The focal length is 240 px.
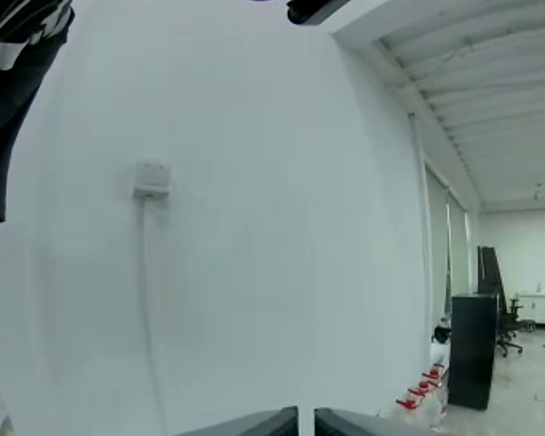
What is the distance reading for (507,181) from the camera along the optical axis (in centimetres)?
308.9

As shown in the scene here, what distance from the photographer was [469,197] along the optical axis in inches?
145.11

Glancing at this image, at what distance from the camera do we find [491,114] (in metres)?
1.92

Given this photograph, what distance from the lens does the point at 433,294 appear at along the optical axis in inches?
93.31

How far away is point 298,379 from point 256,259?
454 mm

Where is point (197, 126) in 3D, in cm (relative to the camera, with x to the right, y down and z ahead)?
(-21.3, -26.4, 70.2)

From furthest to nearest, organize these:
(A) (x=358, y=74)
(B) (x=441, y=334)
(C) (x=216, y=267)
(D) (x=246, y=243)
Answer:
(B) (x=441, y=334) → (A) (x=358, y=74) → (D) (x=246, y=243) → (C) (x=216, y=267)

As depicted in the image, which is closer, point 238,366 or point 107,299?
point 107,299

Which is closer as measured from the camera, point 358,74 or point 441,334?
point 358,74

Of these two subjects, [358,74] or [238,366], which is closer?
[238,366]

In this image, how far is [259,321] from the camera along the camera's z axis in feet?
2.24

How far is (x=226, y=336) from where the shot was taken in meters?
0.61

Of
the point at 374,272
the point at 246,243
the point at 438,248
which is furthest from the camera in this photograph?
the point at 438,248

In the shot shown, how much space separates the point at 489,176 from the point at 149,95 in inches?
178.41

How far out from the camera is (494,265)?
3.43 meters

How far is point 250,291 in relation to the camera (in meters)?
0.69

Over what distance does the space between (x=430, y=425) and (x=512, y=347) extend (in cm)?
317.5

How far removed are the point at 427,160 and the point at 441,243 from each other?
1.13 meters

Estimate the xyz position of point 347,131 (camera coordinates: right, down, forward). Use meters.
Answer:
(0.363, -0.445, 1.203)

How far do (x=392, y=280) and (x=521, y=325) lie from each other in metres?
3.85

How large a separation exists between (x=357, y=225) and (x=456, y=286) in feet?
10.98

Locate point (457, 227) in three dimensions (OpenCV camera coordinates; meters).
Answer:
(3.135, -0.013, 3.490)

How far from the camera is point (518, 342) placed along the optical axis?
2.43 m
